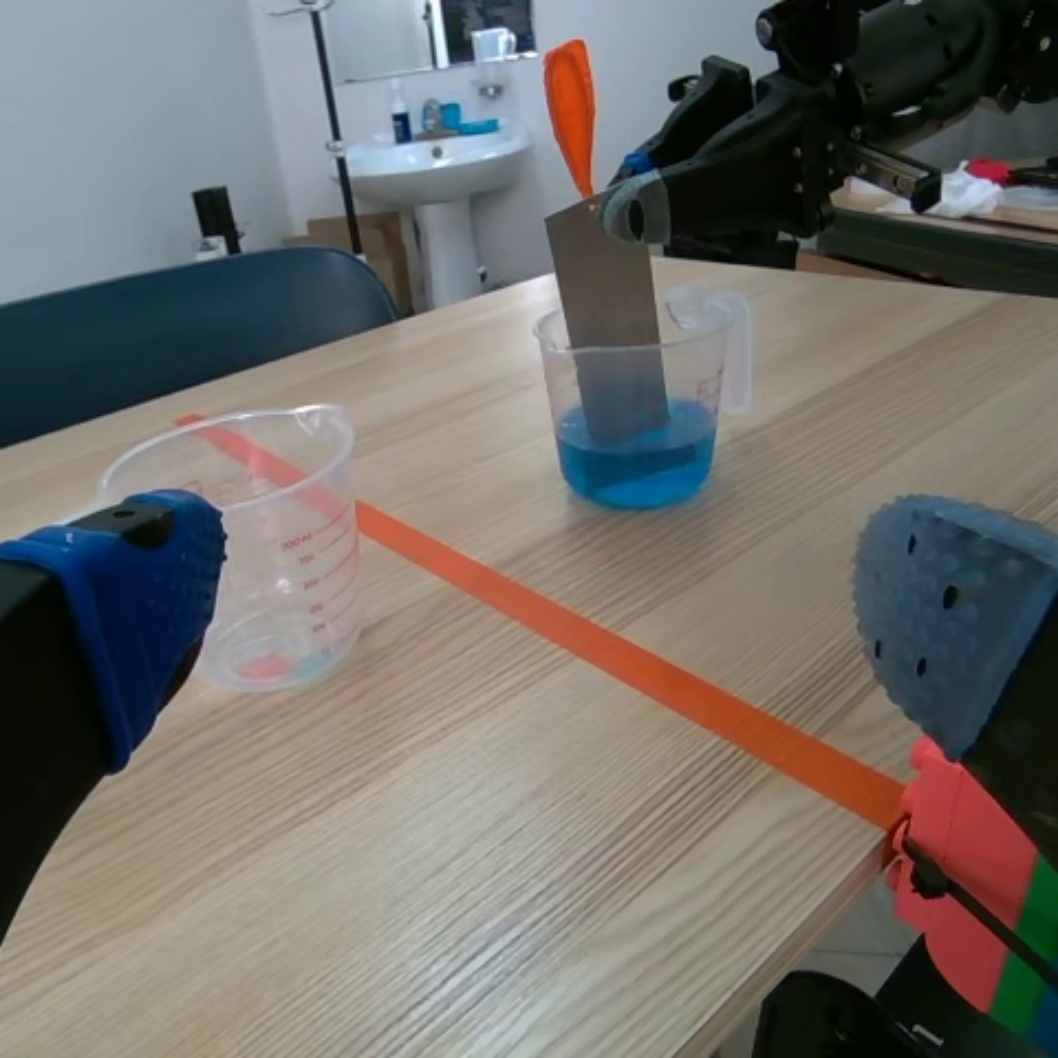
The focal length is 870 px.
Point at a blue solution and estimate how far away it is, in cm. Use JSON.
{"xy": [657, 468], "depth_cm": 41.1}
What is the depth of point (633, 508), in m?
0.425
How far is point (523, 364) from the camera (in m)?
0.652
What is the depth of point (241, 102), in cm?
232.0
